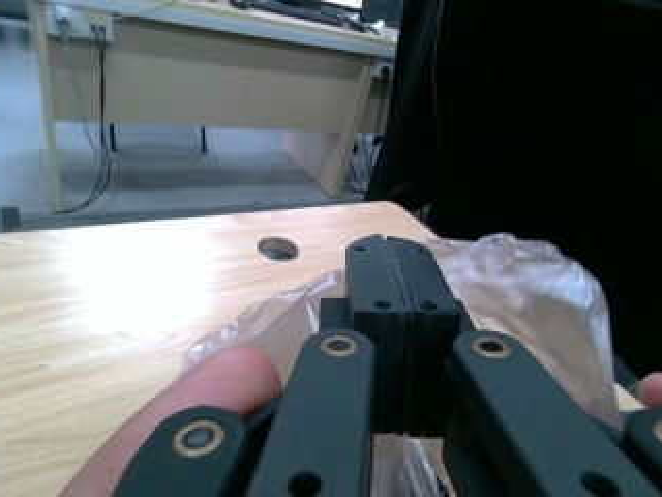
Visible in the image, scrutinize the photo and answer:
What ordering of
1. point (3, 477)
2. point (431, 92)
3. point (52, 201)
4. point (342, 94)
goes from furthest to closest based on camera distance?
point (342, 94) > point (52, 201) > point (431, 92) > point (3, 477)

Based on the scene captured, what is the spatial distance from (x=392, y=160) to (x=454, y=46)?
398 millimetres

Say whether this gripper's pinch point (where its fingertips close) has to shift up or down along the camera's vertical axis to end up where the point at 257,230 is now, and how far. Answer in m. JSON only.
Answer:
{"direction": "up", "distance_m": 0.030}

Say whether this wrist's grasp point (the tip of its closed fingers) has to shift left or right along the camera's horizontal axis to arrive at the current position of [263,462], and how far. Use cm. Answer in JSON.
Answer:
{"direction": "left", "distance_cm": 2.1}

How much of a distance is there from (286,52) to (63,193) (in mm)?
957

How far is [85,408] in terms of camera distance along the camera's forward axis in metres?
0.319

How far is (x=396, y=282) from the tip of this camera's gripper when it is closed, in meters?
0.022

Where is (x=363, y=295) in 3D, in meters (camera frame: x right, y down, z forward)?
(0.006, 0.009, 0.087)

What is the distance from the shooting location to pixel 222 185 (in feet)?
6.503

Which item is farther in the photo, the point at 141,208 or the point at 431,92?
the point at 141,208

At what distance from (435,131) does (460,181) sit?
0.182m

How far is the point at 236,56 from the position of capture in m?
1.562

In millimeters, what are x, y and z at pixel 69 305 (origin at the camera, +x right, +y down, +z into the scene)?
(-226, 49, 394)

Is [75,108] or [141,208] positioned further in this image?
[141,208]

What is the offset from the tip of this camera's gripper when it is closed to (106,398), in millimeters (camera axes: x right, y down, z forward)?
(-176, 101, 217)

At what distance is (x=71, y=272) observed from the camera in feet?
1.410

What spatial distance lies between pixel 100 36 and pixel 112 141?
2.666 ft

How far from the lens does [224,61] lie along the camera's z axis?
1550 millimetres

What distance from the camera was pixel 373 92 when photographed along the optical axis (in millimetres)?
1930

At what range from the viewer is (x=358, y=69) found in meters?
1.836

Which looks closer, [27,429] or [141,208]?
[27,429]

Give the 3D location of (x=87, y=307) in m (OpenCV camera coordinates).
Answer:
(-0.212, 0.051, 0.397)

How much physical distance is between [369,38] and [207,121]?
2.310ft

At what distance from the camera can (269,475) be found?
0.161 feet

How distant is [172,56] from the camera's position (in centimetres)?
146.0

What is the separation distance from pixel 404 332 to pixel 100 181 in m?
1.941

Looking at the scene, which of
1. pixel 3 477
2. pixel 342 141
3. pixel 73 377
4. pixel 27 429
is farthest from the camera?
pixel 342 141
